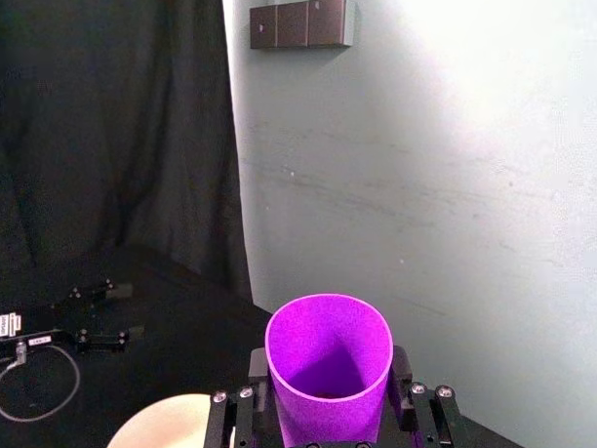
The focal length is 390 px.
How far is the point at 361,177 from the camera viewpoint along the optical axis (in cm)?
83.5

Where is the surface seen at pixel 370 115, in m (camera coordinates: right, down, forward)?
(0.147, -0.223, 0.786)

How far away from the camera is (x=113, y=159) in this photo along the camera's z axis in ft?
2.89

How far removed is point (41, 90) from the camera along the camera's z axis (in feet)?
2.46

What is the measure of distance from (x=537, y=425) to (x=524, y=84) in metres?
0.62

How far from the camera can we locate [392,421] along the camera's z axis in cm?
48.1

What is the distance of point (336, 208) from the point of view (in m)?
0.90

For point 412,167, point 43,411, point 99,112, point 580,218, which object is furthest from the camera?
point 99,112

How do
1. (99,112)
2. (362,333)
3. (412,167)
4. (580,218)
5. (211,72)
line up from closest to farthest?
1. (362,333)
2. (580,218)
3. (412,167)
4. (99,112)
5. (211,72)

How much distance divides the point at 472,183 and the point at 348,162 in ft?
0.87

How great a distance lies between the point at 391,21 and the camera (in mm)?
711

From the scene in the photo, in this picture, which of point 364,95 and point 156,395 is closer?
point 156,395

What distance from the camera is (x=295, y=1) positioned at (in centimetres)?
82.8

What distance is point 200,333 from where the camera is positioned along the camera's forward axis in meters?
0.64

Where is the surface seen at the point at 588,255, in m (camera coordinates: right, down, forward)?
(0.461, 0.050, 0.601)

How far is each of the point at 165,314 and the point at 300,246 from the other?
0.41 metres

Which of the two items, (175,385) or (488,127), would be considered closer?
(175,385)

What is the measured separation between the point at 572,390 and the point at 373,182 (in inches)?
20.58

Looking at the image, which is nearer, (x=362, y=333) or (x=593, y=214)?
(x=362, y=333)

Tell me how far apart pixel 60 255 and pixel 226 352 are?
0.52 metres

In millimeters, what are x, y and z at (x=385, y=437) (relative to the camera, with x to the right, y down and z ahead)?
(106, 258, 462)

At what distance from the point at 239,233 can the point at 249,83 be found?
387mm

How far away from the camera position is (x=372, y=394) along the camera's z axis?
0.14 m
